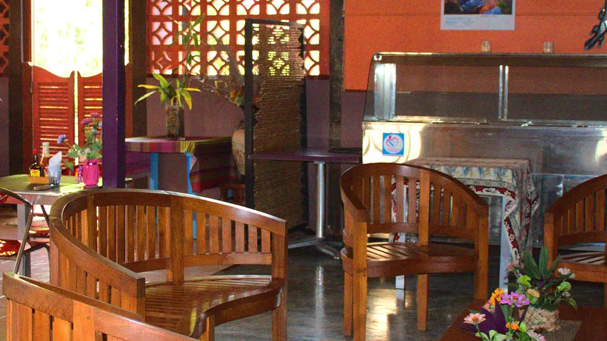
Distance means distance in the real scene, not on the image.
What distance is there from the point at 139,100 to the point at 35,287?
22.0 ft

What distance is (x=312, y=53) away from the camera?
8516 millimetres

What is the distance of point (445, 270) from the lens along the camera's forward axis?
16.0 feet

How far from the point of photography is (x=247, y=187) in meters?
7.19

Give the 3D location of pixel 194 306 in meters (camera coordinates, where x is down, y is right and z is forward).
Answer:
(0.49, -0.39, 3.66)

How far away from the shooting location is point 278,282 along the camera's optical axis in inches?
159

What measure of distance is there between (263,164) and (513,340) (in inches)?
184

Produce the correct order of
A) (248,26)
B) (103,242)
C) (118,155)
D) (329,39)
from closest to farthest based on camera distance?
1. (103,242)
2. (118,155)
3. (248,26)
4. (329,39)

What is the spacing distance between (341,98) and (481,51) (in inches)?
55.5

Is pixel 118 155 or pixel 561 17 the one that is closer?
pixel 118 155

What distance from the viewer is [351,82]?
824cm

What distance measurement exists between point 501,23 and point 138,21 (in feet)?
10.5

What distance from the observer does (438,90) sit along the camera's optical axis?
7.06 meters

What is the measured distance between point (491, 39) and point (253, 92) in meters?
1.92

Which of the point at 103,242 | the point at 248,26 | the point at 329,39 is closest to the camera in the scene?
the point at 103,242

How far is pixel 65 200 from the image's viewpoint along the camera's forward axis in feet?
11.4

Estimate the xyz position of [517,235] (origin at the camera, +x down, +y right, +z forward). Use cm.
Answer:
(35, 116, 565)

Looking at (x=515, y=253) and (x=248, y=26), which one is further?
(x=248, y=26)

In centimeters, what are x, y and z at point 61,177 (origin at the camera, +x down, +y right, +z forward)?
(4, -132, 551)

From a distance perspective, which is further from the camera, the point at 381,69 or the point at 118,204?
the point at 381,69

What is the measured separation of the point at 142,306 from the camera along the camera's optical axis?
287 centimetres

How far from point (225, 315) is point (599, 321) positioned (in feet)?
4.56

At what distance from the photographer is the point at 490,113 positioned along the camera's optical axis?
6.92 meters
